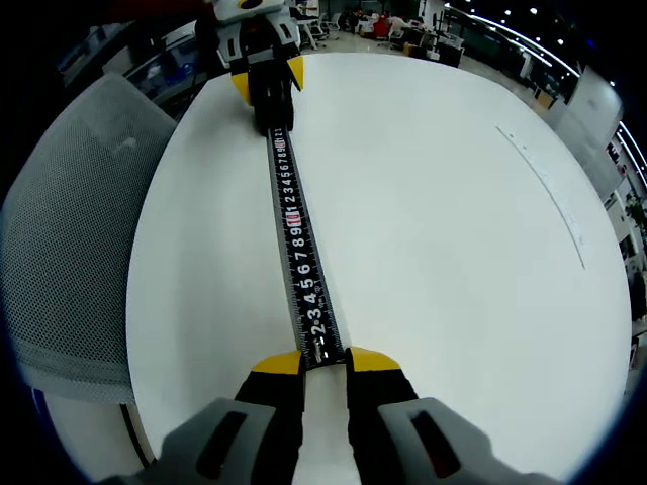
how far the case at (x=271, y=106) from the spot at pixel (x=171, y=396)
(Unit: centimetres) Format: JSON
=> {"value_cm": 29.5}
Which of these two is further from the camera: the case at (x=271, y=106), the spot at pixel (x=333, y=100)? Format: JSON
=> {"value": "spot at pixel (x=333, y=100)"}
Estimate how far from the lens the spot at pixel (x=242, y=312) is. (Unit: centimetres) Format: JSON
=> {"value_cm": 13.9}
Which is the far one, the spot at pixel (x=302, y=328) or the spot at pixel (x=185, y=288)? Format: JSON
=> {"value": "spot at pixel (x=185, y=288)"}
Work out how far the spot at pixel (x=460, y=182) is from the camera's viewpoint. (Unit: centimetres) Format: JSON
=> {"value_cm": 18.8}
